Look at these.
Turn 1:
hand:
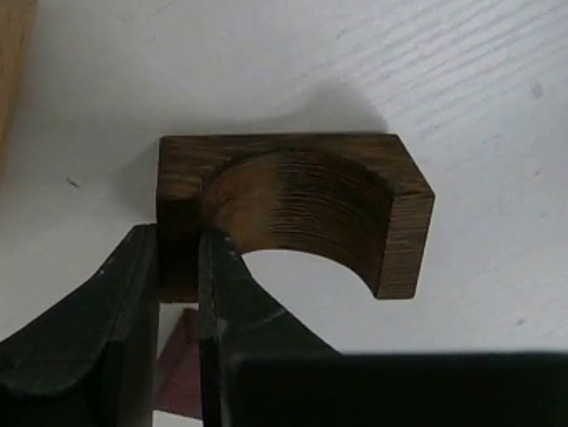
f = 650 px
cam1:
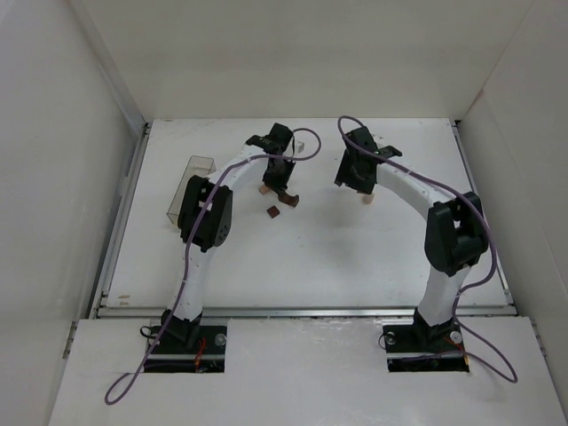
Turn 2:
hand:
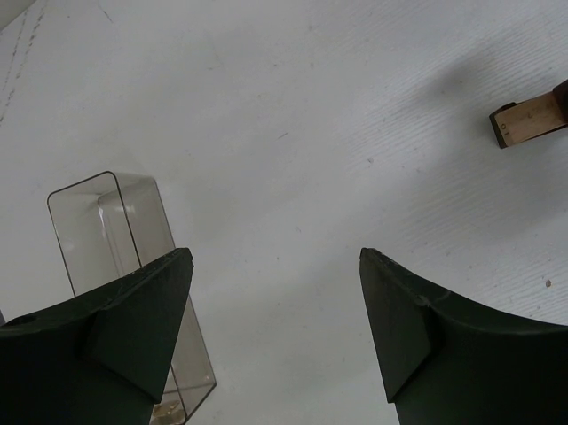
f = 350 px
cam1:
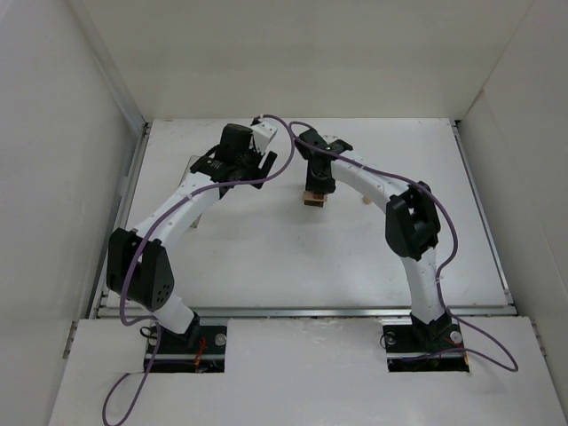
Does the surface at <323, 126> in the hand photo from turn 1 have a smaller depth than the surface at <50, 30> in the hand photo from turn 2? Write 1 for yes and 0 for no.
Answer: 1
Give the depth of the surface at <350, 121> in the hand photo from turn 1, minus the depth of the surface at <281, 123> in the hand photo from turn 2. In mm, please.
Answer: -155 mm
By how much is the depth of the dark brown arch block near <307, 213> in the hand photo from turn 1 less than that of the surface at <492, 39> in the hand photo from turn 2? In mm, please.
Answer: 115 mm
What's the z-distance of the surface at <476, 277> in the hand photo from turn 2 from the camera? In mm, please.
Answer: 288 mm
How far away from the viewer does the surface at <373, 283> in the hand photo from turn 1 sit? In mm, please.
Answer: 158 mm
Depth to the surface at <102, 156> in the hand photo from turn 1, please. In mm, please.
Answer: 157 mm
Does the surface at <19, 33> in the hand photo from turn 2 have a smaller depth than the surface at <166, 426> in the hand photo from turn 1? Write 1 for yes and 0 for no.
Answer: 0
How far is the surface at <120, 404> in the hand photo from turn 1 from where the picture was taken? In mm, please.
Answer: 70 mm
